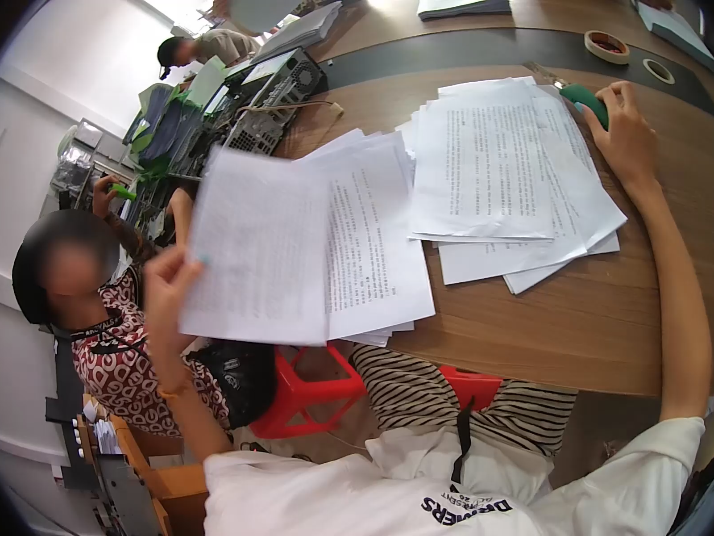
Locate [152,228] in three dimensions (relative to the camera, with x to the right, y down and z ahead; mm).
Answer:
(-543, -107, 579)

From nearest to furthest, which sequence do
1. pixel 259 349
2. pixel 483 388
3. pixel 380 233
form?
pixel 380 233 < pixel 483 388 < pixel 259 349

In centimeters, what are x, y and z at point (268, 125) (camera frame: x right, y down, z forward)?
(-17.0, -27.0, 45.5)

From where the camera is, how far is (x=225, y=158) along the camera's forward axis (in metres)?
0.285

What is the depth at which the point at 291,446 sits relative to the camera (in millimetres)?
1102

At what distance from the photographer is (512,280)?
0.227 metres

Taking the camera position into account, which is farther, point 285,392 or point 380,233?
point 285,392

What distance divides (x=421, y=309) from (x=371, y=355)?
333 mm

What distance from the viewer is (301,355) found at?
1152 mm

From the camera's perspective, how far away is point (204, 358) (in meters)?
0.642

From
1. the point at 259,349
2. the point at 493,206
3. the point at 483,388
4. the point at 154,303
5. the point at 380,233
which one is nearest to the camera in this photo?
the point at 154,303

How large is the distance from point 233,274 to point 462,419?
397mm

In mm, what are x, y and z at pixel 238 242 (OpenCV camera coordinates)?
(-124, -27, 270)

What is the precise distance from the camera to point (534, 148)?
24.0cm

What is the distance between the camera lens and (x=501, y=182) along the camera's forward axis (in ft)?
0.837

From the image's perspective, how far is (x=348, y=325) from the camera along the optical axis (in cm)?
28.2

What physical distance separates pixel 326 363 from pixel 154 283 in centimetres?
99.6

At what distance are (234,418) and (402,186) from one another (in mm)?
670

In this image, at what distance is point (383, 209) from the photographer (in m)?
0.308

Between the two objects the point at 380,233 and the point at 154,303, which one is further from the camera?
the point at 380,233

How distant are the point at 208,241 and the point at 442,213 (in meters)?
0.248

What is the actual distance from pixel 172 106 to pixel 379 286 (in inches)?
34.43
